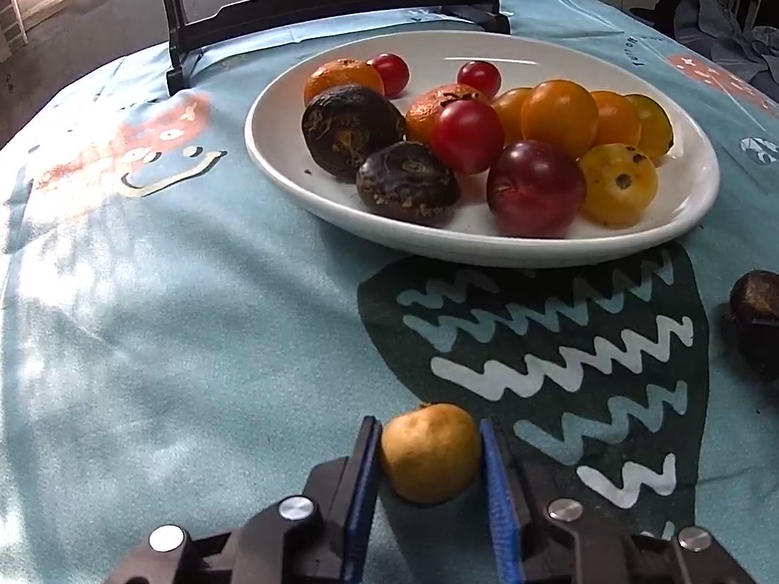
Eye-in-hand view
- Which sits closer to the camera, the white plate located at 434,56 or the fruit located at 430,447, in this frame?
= fruit
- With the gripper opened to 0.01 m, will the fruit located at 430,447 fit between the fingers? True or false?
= False
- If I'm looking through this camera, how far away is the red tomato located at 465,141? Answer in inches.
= 6.4
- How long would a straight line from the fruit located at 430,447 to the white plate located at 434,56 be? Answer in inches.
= 11.4
